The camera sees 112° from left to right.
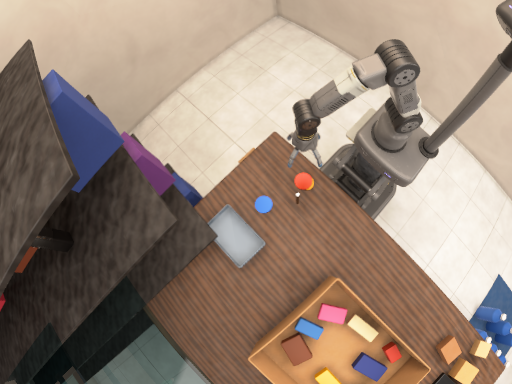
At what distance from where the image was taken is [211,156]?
1.946 m

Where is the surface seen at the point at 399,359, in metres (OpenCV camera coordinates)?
(0.574, 0.670, 0.782)

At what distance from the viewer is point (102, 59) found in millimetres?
1436

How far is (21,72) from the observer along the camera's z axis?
420 millimetres

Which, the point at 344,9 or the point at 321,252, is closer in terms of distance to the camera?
the point at 321,252

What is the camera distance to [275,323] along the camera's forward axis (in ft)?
2.992

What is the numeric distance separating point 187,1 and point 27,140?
1817 mm

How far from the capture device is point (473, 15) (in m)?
0.859

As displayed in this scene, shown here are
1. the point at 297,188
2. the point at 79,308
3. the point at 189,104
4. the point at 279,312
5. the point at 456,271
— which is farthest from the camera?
the point at 189,104

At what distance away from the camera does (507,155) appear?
128.8 centimetres

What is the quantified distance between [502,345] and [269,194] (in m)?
2.312

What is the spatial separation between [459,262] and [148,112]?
2835 mm

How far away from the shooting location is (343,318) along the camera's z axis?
0.837m

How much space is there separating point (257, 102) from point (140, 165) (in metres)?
1.473

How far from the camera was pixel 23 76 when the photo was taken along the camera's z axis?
410 mm

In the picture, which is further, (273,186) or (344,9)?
(344,9)

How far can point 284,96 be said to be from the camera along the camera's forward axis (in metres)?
1.999

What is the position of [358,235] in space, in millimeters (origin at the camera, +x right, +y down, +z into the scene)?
(400, 170, 956)

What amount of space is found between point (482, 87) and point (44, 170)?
93.1 cm

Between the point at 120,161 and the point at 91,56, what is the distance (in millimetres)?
1271

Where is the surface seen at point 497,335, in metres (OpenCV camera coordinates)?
(1.887, 1.122, 1.182)

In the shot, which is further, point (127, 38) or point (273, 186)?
point (127, 38)

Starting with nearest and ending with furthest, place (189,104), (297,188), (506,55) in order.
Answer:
(506,55)
(297,188)
(189,104)
